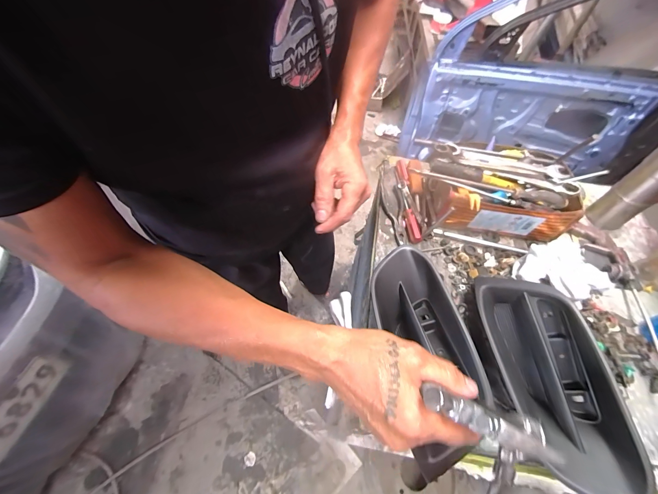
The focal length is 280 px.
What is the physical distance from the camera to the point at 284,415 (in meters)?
1.047

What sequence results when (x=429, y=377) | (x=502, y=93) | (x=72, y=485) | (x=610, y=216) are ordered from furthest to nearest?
(x=502, y=93), (x=72, y=485), (x=610, y=216), (x=429, y=377)

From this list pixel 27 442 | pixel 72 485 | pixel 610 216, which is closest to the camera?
pixel 610 216

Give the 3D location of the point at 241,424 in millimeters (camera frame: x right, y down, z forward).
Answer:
(-324, 655, 1034)

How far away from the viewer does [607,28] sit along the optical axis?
4.898ft

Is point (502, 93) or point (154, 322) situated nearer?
point (154, 322)

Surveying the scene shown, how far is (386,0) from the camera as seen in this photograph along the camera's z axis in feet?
1.143

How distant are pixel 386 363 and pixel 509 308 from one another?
1.169 feet

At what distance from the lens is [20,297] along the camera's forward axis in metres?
0.646

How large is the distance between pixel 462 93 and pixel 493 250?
3.479ft

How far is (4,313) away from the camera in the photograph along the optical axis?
61.4cm

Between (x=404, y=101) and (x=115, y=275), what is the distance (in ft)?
6.818

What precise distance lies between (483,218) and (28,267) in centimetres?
105.9

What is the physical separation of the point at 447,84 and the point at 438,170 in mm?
1044

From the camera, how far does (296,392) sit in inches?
43.13

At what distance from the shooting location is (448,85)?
4.267ft

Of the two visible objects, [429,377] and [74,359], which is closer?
[429,377]

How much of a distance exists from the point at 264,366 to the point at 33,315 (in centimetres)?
71.7

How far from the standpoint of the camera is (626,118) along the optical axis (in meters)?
1.171

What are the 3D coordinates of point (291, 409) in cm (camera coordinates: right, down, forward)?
(-14.1, 61.7, 106.1)

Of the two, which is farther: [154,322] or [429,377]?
[154,322]

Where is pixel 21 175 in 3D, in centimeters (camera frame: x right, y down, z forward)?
(-21.2, -4.9, 19.2)

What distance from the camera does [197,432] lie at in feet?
3.286
